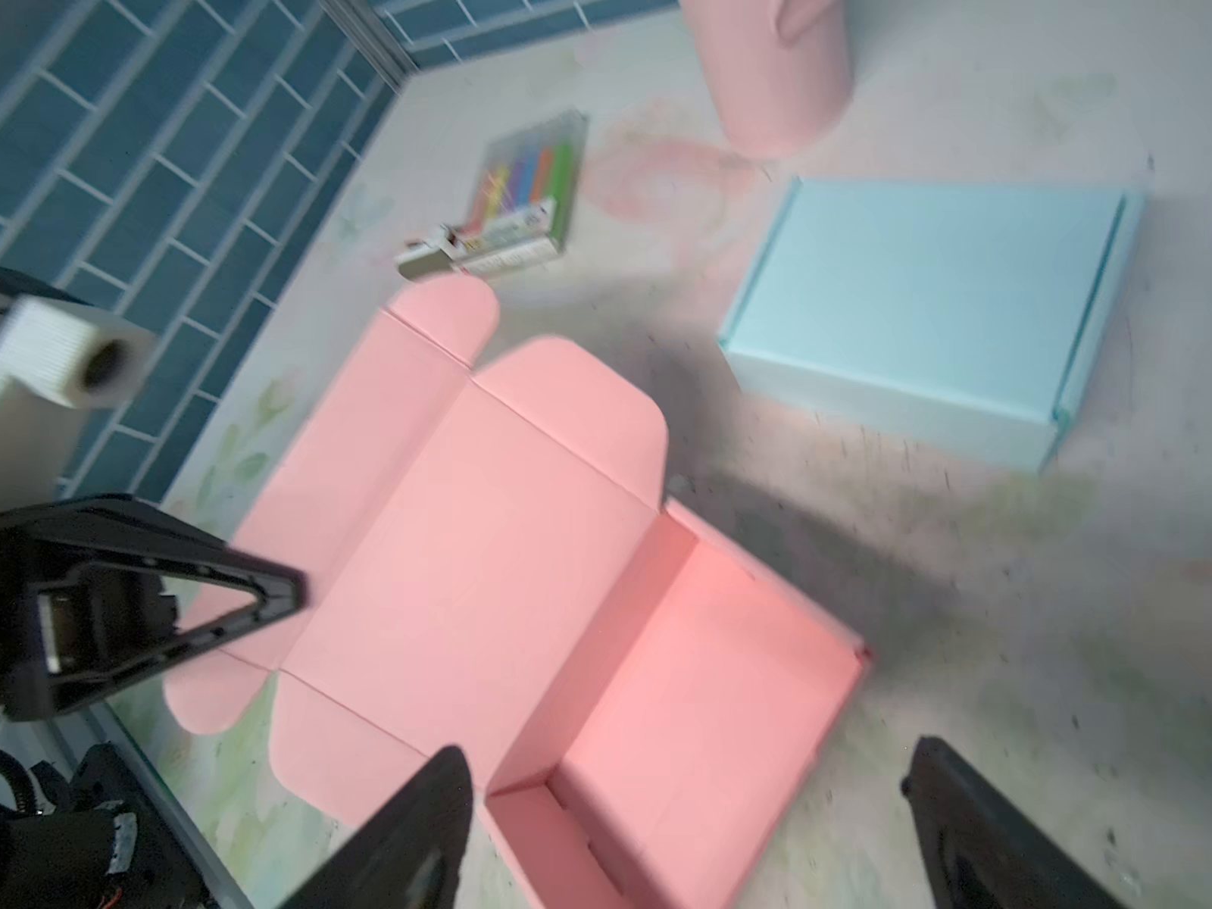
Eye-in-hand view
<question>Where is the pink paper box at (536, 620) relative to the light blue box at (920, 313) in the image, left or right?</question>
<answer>left</answer>
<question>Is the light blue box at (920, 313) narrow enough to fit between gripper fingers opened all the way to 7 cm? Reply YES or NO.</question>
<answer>NO</answer>
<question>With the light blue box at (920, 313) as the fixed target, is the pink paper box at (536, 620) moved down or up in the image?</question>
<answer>up</answer>
